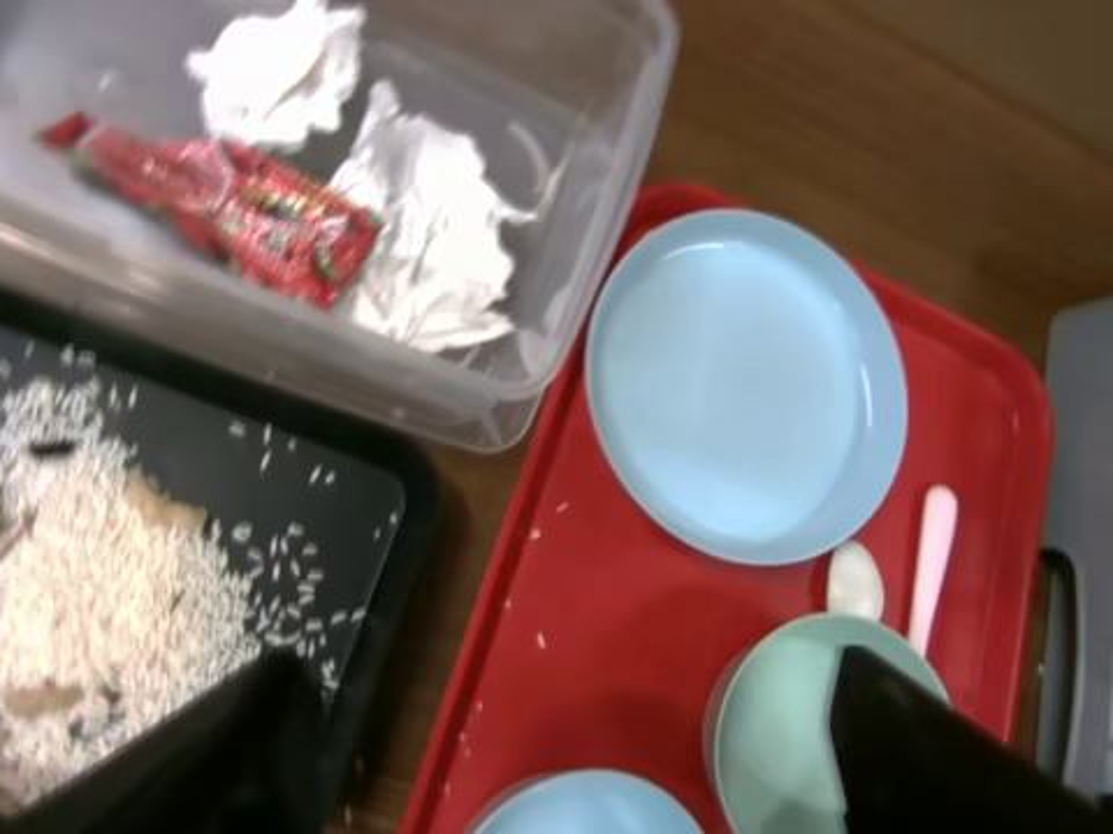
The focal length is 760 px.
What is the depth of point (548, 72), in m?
0.362
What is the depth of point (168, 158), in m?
0.316
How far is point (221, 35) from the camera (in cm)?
33.8
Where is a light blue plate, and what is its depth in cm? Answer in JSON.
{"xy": [743, 350], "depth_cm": 40.6}
